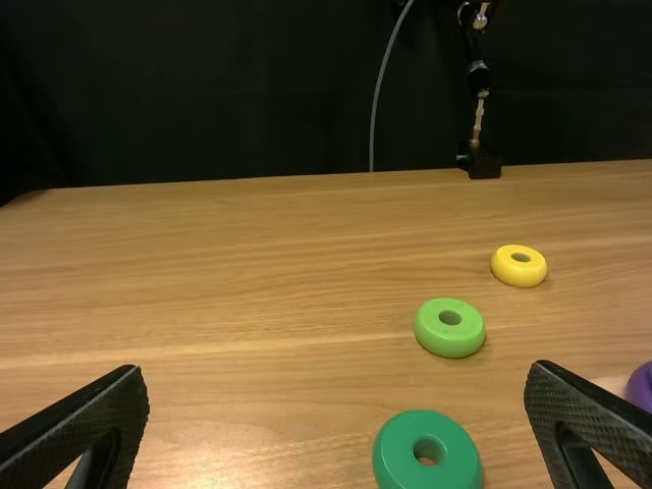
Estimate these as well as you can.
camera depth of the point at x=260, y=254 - 42 centimetres.
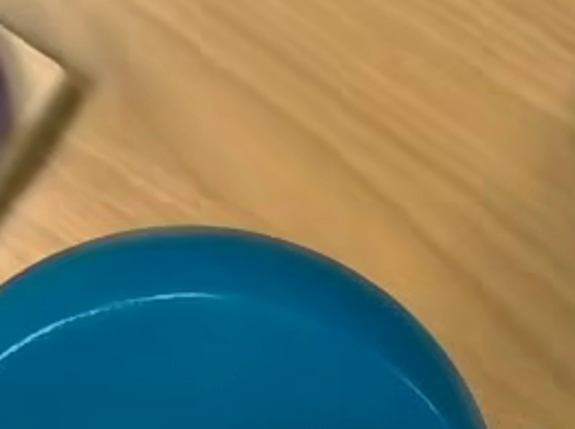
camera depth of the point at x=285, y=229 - 31 centimetres.
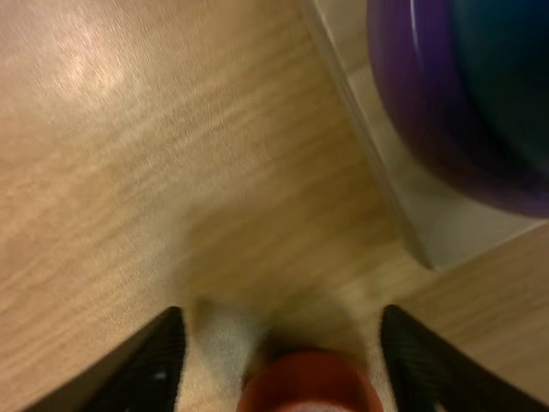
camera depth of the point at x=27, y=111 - 9 centimetres.
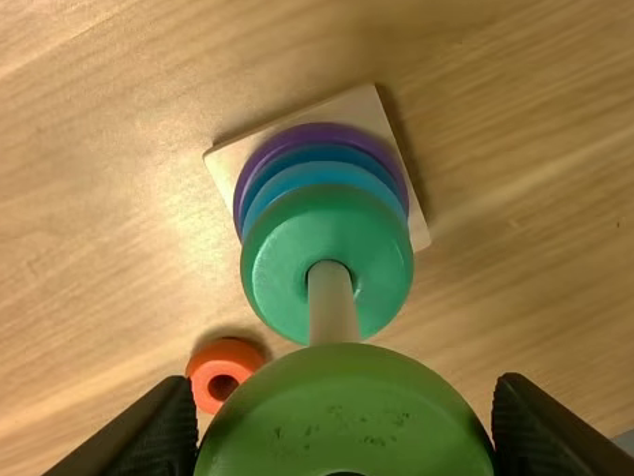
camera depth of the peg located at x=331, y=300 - 15 centimetres.
